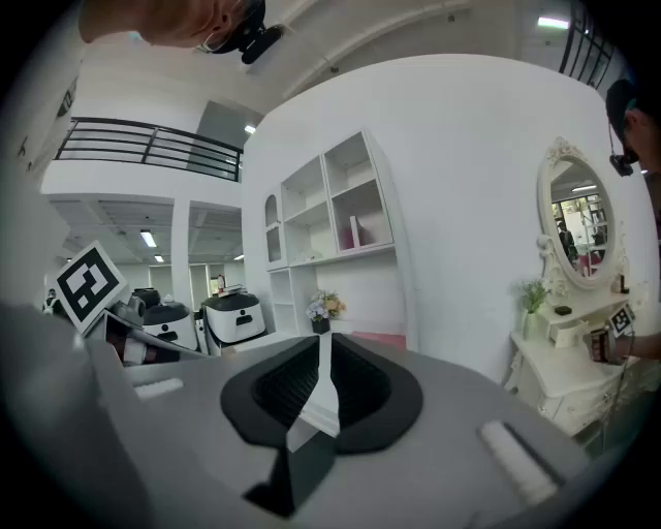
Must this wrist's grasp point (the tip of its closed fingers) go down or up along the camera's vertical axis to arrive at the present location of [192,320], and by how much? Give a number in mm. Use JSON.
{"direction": "down", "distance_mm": 490}

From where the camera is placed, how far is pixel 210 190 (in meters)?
1.79

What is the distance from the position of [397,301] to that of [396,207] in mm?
510

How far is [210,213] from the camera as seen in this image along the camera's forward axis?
210.6 centimetres

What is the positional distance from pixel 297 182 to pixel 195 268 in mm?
7063

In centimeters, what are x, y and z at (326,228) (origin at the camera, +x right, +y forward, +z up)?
(-1.9, 111.9, 22.9)

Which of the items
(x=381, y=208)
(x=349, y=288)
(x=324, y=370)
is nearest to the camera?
(x=324, y=370)

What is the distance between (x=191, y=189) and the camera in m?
1.59

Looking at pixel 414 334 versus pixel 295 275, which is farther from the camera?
pixel 295 275

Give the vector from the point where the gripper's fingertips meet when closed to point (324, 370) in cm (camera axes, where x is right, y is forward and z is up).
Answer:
(-1.4, 51.3, -44.5)

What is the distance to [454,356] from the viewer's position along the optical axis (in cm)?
61.4

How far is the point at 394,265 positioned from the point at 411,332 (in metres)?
0.37

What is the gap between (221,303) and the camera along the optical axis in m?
1.24

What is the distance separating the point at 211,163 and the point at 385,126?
2.79 metres

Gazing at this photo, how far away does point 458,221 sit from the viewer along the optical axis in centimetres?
62.3

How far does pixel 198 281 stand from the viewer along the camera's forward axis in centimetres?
549.3

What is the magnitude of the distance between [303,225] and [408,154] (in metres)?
0.86

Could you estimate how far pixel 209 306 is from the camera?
1.23 m

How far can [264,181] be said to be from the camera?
166.3 cm

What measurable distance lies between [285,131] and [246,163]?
106.2cm

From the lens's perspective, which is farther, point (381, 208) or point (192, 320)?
point (192, 320)

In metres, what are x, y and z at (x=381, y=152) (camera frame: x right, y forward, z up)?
(0.307, 0.787, 0.636)

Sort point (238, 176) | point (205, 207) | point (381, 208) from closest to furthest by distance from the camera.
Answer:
point (381, 208)
point (205, 207)
point (238, 176)

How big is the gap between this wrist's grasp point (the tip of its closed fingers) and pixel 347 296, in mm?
956

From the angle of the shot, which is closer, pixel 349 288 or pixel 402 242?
pixel 402 242

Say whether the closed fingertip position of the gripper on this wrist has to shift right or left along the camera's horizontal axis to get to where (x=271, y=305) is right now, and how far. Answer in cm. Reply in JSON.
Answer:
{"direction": "left", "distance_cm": 62.4}

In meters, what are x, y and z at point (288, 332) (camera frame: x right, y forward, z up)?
(-0.320, 1.139, -0.564)
